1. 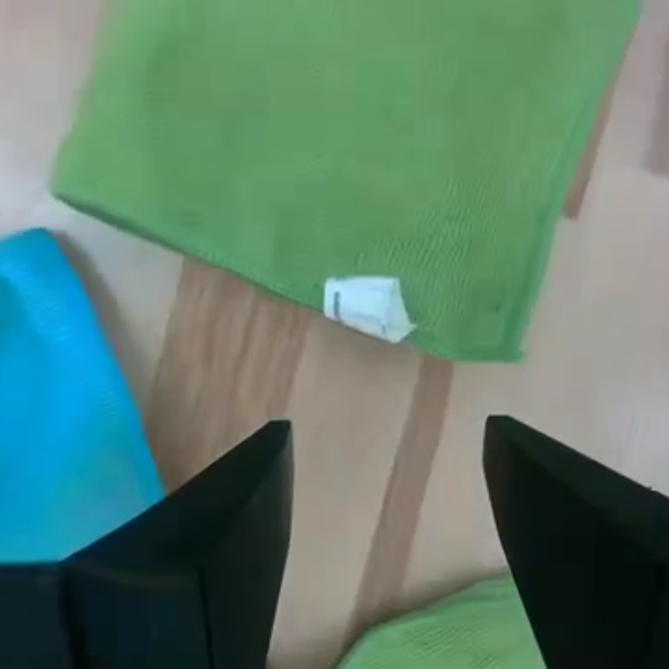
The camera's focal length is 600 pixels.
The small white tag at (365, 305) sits 8 cm from the gripper's fingertips.
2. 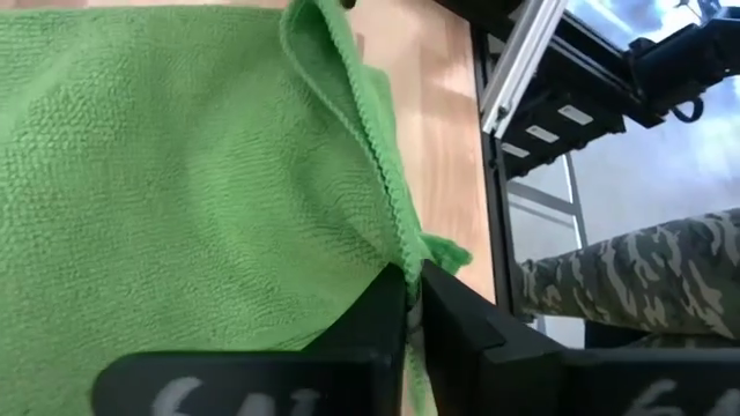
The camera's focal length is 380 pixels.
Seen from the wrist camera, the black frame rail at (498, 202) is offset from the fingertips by 7 cm to the right.
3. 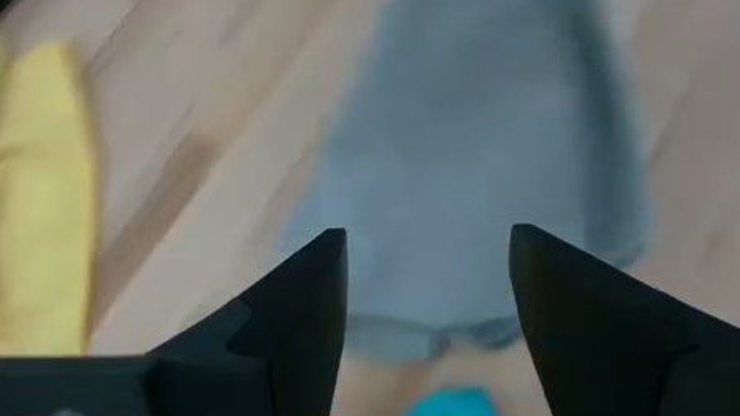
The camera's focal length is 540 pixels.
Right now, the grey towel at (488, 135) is 21 cm from the gripper tips.
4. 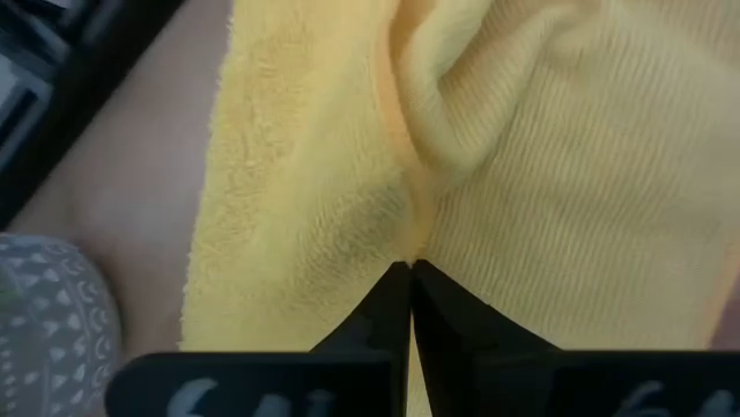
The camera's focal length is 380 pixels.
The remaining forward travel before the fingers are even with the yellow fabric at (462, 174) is 1 cm.
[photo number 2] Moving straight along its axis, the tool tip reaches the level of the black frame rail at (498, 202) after 15 cm.
